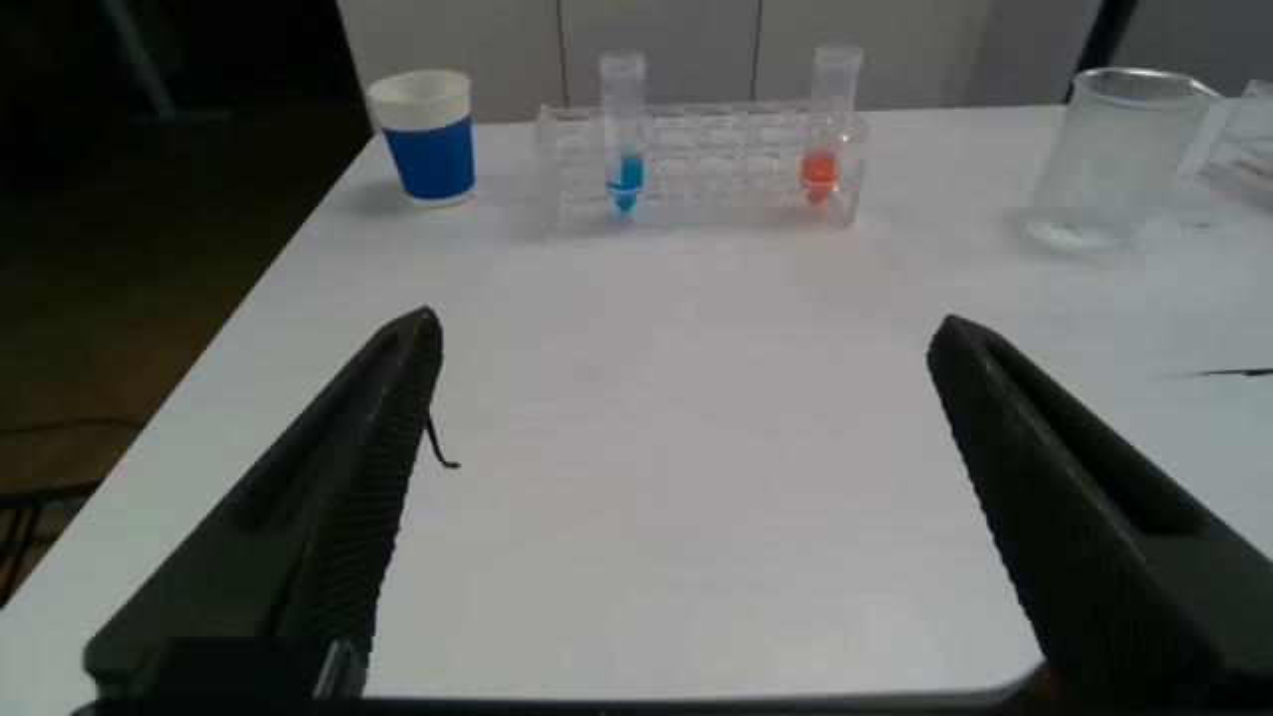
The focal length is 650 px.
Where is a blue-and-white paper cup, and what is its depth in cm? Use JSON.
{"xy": [426, 166], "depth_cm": 50.3}
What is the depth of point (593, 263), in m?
0.457
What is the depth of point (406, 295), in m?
0.432
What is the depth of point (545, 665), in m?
0.245
